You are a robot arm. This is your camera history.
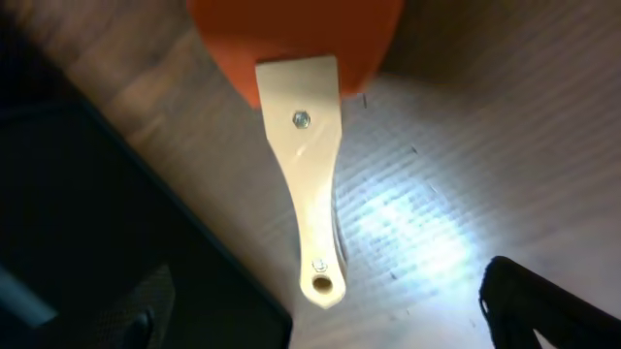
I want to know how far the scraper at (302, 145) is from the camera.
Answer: 14 centimeters
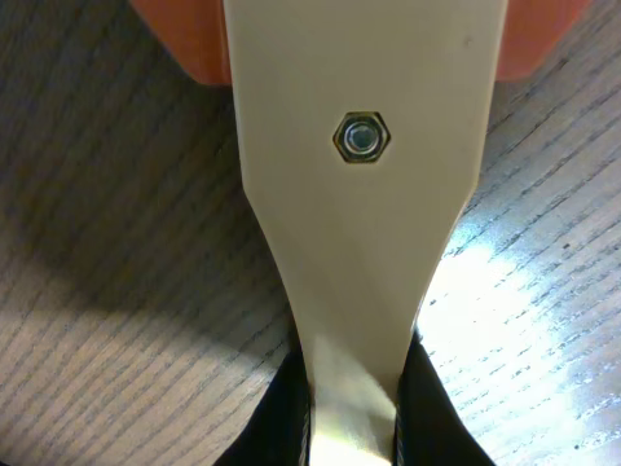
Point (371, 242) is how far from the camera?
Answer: 7 centimeters
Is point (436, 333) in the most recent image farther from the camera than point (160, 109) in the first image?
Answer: no
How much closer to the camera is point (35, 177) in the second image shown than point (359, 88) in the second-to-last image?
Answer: 5 centimeters
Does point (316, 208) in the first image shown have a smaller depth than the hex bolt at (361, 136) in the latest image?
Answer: no
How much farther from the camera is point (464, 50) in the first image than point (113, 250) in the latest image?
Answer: 4 centimeters
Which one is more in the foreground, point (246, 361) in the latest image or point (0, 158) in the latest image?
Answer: point (0, 158) in the latest image
